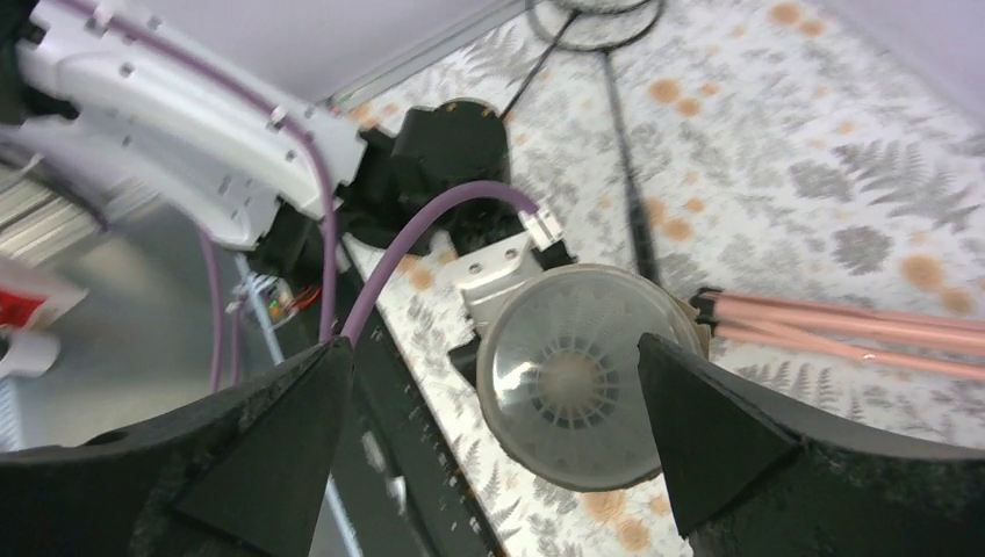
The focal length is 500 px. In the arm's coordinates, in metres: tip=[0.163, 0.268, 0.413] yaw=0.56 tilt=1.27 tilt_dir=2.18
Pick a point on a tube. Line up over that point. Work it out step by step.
Tube: at (473, 190)
Where the gripper would land: (498, 352)
Error right in the picture ~ -0.018 m
Error up in the picture ~ 0.084 m
Picture right, in the arm's axes = (cos(yaw), sin(yaw)) = (cos(0.56), sin(0.56)) = (0.847, 0.531)
Picture up, in the arm's axes = (-sin(yaw), cos(yaw)) = (-0.531, 0.847)
Move = error right * picture right + error up * picture up = -0.018 * (0.847, 0.531) + 0.084 * (-0.531, 0.847) = (-0.060, 0.062) m
Target = tip + move = (0.163, 0.268) + (-0.060, 0.062) = (0.103, 0.330) m
Distance to move = sqrt((-0.060)**2 + 0.062**2) = 0.086 m
Already lined up (within 0.02 m)? 0.086 >= 0.02, so no
